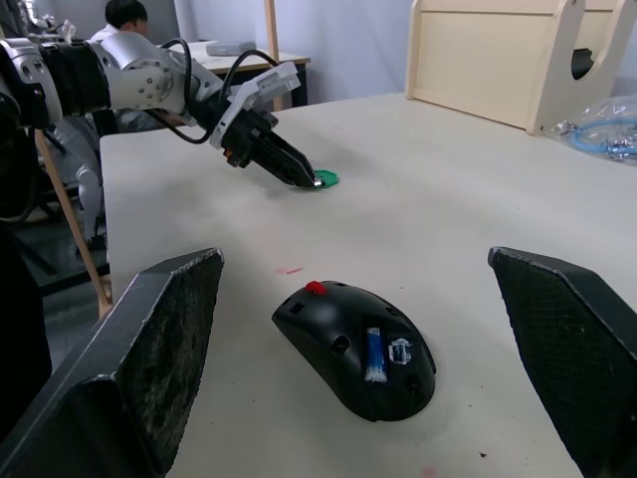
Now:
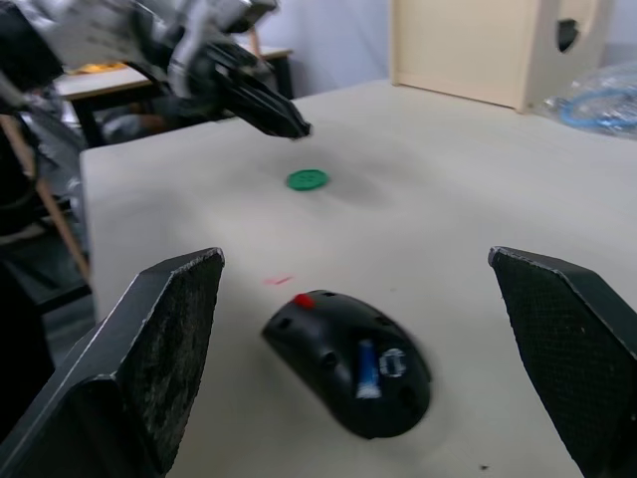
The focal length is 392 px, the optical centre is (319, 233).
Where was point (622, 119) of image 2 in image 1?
[631, 147]
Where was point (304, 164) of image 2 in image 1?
[318, 166]
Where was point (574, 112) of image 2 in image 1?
[584, 137]
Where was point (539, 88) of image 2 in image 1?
[551, 112]
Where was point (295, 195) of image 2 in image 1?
[307, 193]
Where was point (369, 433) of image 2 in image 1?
[374, 416]
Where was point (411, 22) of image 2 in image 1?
[431, 39]
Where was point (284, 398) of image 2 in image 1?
[291, 380]
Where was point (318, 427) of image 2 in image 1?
[323, 408]
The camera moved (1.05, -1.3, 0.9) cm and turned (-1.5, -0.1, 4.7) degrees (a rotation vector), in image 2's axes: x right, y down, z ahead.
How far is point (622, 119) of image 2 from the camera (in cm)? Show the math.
In image 1: (631, 147)
Lens distortion: small
With the camera's turn undone = (631, 147) rotated by (1.5, 0.1, -4.7) degrees = (626, 110)
Parallax in y = 110 - 119 = -9 px, too small to triangulate
Depth ~ 47.5 cm
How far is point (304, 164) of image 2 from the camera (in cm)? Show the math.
In image 1: (318, 166)
Lens distortion: small
With the camera's turn undone = (318, 166) rotated by (1.5, 0.1, -4.7) degrees = (313, 156)
Parallax in x = 313 - 304 = 9 px, too small to triangulate
Depth ~ 48.5 cm
